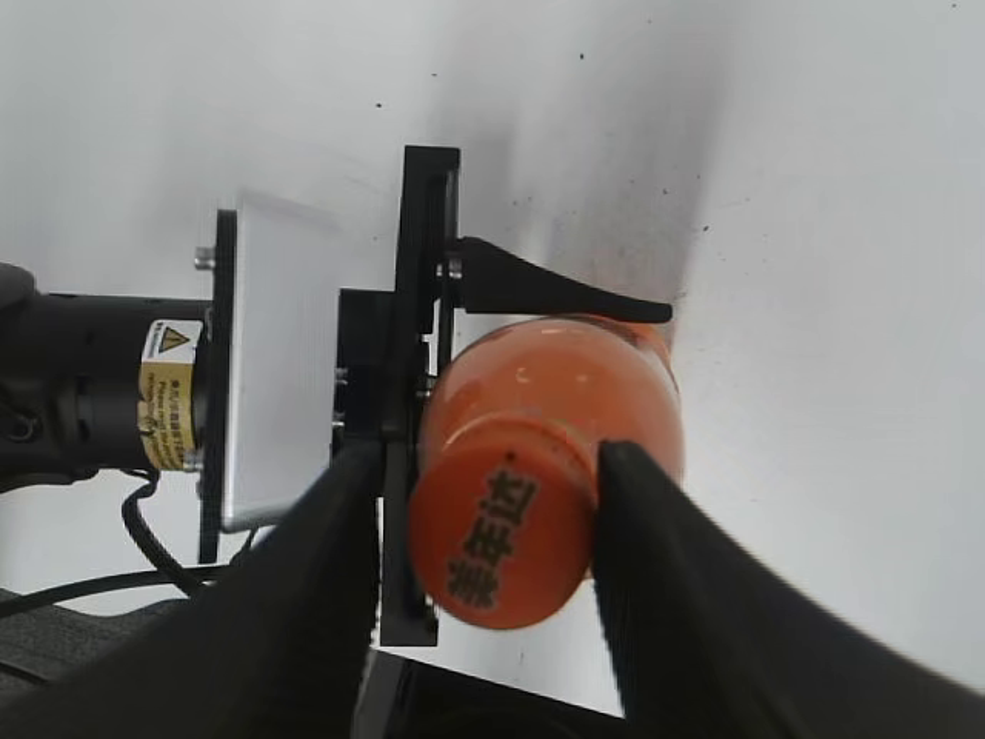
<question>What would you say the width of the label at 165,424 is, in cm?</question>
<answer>1.4 centimeters</answer>
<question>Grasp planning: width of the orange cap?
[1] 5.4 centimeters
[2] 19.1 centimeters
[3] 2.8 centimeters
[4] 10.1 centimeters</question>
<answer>3</answer>
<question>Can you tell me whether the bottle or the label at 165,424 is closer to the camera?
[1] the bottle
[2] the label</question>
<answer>1</answer>
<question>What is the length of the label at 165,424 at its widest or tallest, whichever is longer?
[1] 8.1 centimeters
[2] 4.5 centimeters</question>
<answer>2</answer>
